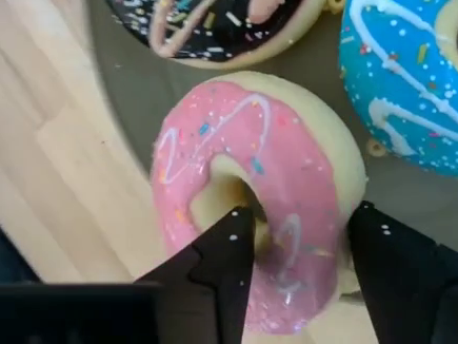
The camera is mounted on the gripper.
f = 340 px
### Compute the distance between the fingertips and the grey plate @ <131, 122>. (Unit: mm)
108 millimeters

